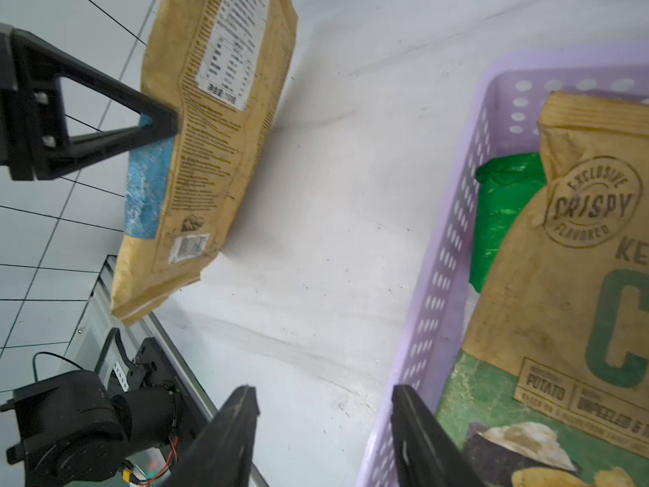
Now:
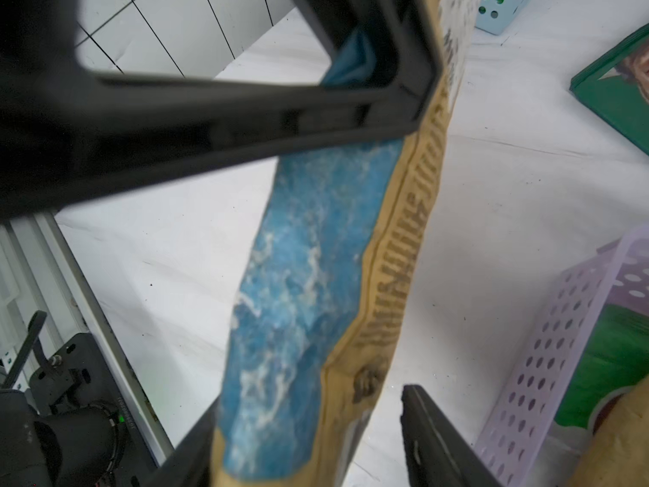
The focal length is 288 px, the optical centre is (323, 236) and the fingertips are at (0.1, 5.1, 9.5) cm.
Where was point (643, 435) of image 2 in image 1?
[535, 270]
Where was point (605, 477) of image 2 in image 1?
[488, 321]
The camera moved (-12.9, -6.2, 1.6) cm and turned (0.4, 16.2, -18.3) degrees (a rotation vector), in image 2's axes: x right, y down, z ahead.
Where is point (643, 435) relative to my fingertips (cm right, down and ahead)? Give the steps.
Match in image 1: (535, 270)
Lens distortion: small
With the camera's turn undone = (535, 270) rotated by (-0.4, -16.2, 18.3) degrees = (412, 312)
Shift in x = 412 − 643 = -231 px
Pixels from centre = 412 − 323 = 89 px
Depth = (focal length × move right − pixels from centre × move ahead) ÷ shift = (288 × (-12.9) − 89 × 1.6) ÷ (-231) = (-3715.2 − 142.4) ÷ (-231) = -3857.6 ÷ (-231) = 16.7 cm
Right of the camera ≈ 18.6 cm
Down from the camera ≈ 10.8 cm
Offset = (right, down, depth) − fingertips = (18.6, 10.8, 16.7) − (0.1, 5.1, 9.5) = (18.5, 5.7, 7.2) cm
Between the fingers? no
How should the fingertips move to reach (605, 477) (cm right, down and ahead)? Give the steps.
Match in image 1: (488, 321)
Lens distortion: small
With the camera's turn undone = (488, 321) rotated by (-0.4, -16.2, 18.3) degrees = (364, 346)
Shift in x = 364 − 605 = -241 px
Pixels from centre = 364 − 323 = 41 px
Depth = (focal length × move right − pixels from centre × move ahead) ÷ shift = (288 × (-12.9) − 41 × 1.6) ÷ (-241) = (-3715.2 − 65.6) ÷ (-241) = -3780.8 ÷ (-241) = 15.7 cm
Right of the camera ≈ 15.4 cm
Down from the camera ≈ 12.3 cm
Offset = (right, down, depth) − fingertips = (15.4, 12.3, 15.7) − (0.1, 5.1, 9.5) = (15.3, 7.2, 6.2) cm
Between the fingers? no
